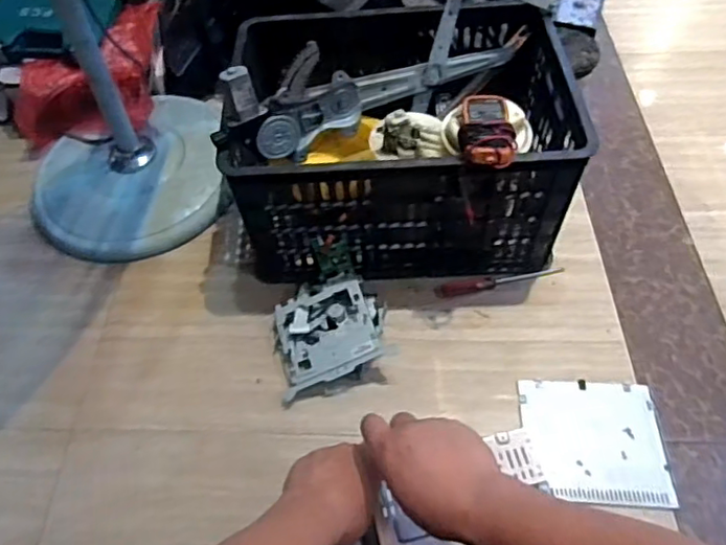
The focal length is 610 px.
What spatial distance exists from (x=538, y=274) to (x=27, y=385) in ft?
2.727

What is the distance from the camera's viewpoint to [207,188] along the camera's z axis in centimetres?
108.2

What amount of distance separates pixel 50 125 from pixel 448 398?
92.6 cm

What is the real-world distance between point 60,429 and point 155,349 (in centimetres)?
16.7

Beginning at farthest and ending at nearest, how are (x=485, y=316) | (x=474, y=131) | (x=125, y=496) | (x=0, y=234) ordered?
(x=0, y=234)
(x=485, y=316)
(x=125, y=496)
(x=474, y=131)

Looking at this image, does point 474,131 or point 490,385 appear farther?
point 490,385

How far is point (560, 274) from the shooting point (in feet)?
3.330

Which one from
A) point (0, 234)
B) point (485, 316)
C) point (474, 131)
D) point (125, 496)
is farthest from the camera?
point (0, 234)

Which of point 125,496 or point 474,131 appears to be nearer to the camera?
point 474,131

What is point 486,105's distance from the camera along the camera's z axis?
78.8 cm

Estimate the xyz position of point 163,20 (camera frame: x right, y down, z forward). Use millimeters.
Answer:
(-454, -573, 1298)

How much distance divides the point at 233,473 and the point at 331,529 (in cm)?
38.4

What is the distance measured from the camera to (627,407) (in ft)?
2.950

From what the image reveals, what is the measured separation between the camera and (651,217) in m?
1.077

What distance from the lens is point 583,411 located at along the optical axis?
89.8 cm

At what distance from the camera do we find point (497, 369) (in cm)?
92.2

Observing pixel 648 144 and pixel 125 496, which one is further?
pixel 648 144

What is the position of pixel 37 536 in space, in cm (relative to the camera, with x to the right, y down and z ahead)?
(-42.6, 33.6, 83.0)

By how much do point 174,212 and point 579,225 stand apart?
0.699m

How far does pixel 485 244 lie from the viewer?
953mm

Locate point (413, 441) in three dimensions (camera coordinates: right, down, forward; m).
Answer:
(0.039, 0.132, 0.518)

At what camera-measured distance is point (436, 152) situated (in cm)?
85.3

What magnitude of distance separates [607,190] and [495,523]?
80.2cm
